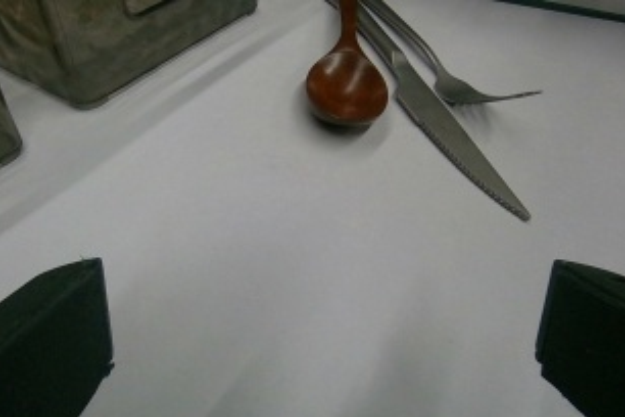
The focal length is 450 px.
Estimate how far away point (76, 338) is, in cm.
7.2
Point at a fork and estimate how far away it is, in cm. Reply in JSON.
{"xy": [454, 88], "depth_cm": 24.4}
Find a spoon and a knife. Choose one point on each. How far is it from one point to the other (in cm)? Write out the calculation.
Spoon: pixel (346, 86), depth ≈ 21.2 cm
Knife: pixel (417, 99), depth ≈ 23.6 cm
Gap in the image plane ≈ 4.1 cm
Depth gap = 23.6 - 21.2 = 2.4 cm
Total distance = sqrt(gap in the image plane^2 + depth gap^2) = sqrt(4.1^2 + 2.4^2) = 4.8 cm
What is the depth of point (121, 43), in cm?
20.9
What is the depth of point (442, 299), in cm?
16.3
